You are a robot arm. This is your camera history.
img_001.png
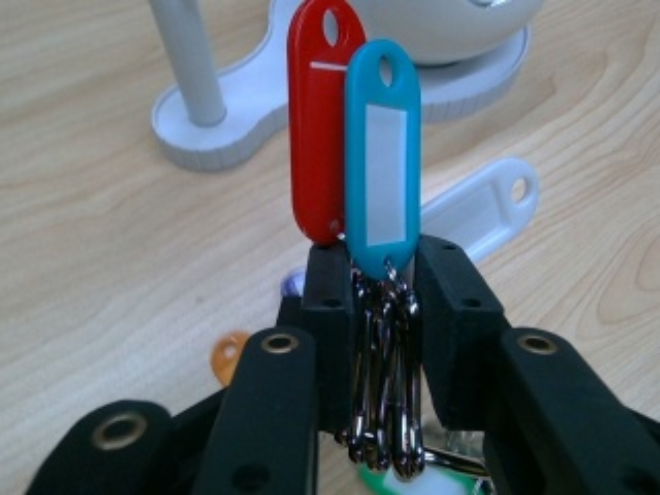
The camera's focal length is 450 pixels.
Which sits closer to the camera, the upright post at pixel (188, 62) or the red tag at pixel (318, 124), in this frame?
the red tag

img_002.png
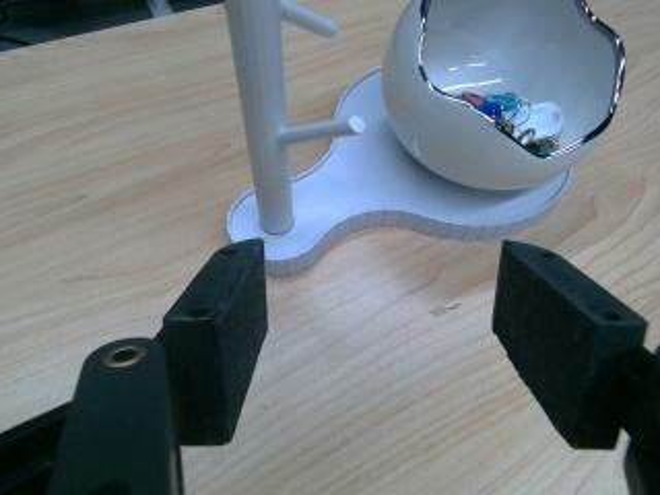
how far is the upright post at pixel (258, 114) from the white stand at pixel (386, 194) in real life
around 113 millimetres

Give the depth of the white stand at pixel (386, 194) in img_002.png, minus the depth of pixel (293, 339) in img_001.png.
207 millimetres

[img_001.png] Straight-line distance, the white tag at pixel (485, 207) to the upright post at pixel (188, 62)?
around 154 millimetres

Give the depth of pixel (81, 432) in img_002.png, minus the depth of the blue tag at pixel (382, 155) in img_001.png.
-41 millimetres

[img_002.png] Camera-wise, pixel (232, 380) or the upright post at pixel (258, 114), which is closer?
pixel (232, 380)

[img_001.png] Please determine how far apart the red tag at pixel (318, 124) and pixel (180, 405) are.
around 137 millimetres

